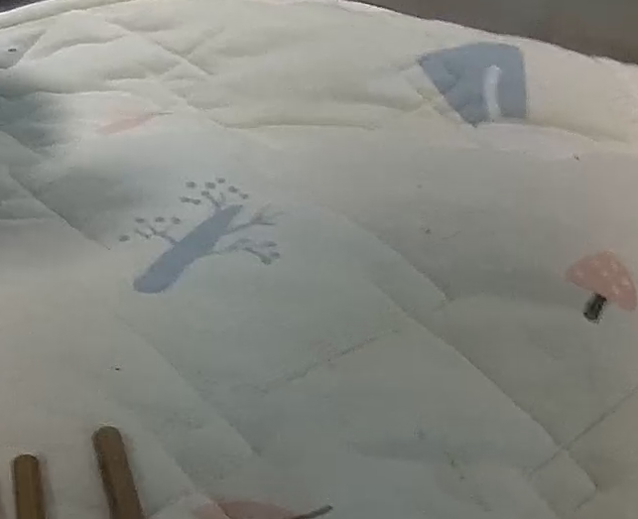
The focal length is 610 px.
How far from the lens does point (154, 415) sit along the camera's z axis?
0.152 metres

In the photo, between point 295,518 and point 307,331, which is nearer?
point 295,518

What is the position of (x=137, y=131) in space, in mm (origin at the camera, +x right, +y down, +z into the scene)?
(-73, -57, 247)

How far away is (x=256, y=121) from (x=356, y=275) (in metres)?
0.093

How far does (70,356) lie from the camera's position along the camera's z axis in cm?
16.5

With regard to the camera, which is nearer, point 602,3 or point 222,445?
point 222,445

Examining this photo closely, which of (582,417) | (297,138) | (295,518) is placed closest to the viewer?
(295,518)

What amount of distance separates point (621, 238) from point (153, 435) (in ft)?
0.590

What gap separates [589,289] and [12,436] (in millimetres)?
187

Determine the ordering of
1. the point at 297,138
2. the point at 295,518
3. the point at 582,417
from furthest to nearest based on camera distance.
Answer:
1. the point at 297,138
2. the point at 582,417
3. the point at 295,518

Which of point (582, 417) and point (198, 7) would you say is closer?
point (582, 417)

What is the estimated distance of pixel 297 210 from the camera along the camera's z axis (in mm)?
211

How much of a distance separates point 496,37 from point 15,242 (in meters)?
0.213

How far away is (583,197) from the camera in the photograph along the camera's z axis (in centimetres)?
22.5

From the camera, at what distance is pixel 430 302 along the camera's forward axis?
0.185 m

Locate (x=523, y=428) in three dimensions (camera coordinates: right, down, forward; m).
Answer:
(0.057, 0.043, 0.157)

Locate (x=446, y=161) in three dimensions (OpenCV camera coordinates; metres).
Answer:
(0.050, -0.040, 0.234)

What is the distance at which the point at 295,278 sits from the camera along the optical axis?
0.189 metres

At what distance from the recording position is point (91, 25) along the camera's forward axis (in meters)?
0.252

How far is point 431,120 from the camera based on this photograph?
0.248m

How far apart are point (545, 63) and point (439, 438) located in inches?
7.02

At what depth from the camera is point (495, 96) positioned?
246 mm

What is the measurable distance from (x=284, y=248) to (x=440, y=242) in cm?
5.2
